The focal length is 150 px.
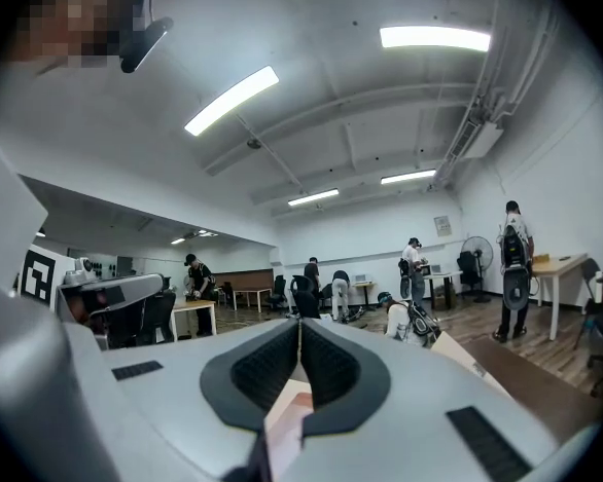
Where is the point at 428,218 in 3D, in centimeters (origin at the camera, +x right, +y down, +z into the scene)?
(338.6, -61.2, 346.4)

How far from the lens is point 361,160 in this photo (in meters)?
3.105

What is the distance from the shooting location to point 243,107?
6.094 ft

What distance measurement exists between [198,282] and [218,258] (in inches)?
143.72

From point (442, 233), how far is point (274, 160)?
454.8cm

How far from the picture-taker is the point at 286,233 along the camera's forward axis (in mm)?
5224

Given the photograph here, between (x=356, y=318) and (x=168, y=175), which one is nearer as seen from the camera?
(x=168, y=175)

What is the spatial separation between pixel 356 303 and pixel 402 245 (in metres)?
2.030

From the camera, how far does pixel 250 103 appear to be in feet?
5.970

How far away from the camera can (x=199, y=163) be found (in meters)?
2.680

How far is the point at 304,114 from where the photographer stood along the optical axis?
1963mm

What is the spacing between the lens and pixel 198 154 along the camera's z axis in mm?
2514

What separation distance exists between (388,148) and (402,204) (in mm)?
1722

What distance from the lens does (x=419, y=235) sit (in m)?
3.542

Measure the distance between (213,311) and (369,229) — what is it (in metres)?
4.179

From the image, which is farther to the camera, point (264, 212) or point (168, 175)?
point (264, 212)

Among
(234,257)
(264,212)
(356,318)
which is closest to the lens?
(356,318)

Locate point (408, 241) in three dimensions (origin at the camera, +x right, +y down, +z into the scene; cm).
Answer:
(281.8, -0.7, 365.9)

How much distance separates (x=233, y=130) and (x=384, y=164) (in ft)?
10.103

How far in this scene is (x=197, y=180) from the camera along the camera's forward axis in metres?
2.656

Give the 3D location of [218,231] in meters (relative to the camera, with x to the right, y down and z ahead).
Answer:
(-1.787, -0.204, 3.110)

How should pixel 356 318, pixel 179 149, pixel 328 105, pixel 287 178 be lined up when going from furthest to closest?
pixel 287 178
pixel 356 318
pixel 179 149
pixel 328 105

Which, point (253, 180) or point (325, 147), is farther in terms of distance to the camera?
point (253, 180)
